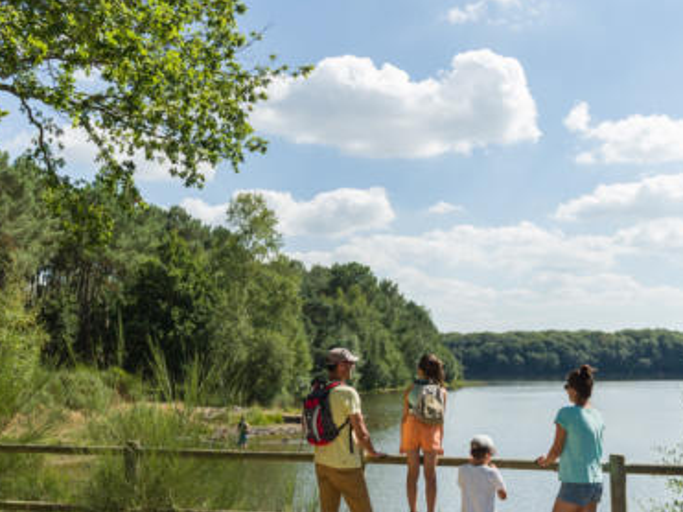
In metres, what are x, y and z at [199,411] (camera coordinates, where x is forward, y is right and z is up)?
(6.28, -1.21, -1.32)

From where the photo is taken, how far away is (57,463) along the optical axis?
712cm

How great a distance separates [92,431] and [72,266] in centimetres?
5562

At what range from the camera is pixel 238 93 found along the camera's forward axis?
12.0 m

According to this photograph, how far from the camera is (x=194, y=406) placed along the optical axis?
6280 mm

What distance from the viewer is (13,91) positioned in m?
10.6

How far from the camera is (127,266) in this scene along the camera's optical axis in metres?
54.9

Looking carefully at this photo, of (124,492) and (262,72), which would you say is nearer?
(124,492)

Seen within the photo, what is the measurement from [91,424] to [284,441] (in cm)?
3234

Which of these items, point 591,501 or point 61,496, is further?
point 61,496

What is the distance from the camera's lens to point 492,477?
5.11 meters

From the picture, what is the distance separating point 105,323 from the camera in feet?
179

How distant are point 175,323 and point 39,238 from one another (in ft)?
36.8

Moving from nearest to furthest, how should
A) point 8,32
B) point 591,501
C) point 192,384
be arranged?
point 591,501 → point 192,384 → point 8,32

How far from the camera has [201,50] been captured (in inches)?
446

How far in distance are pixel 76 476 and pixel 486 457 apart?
12.2ft

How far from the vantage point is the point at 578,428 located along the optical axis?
17.0 feet

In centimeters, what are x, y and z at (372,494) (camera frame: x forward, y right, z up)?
(2045, 84, -655)

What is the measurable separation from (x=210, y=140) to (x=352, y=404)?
7227mm

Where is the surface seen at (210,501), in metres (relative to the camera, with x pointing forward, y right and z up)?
(6.07, -1.08, -2.02)

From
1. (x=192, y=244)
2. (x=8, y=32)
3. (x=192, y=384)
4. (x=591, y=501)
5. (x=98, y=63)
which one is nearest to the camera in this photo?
(x=591, y=501)

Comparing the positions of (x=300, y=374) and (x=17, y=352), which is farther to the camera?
(x=300, y=374)

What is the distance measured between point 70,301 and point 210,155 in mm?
44490
